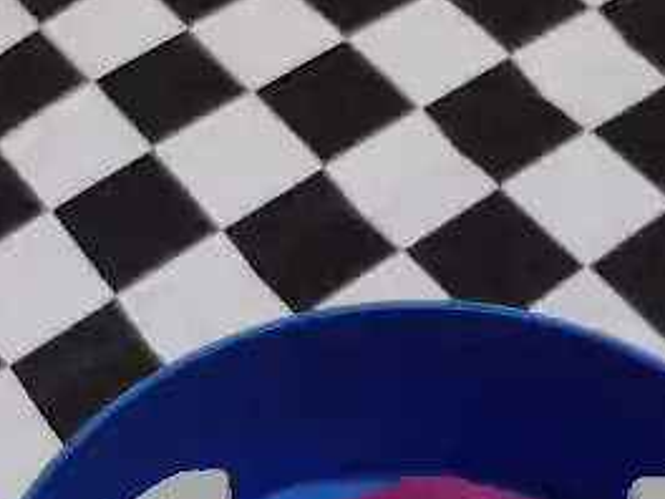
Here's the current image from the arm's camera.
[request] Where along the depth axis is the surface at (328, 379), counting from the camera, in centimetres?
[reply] I'd estimate 17.1 cm.
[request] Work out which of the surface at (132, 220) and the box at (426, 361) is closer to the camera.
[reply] The nearer one is the box at (426, 361).
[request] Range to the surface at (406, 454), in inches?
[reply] Estimated at 7.2 in.
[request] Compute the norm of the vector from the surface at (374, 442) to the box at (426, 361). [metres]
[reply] About 0.017 m.
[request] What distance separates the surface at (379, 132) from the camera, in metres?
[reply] It's 0.225 m away.
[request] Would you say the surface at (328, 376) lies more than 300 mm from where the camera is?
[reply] No
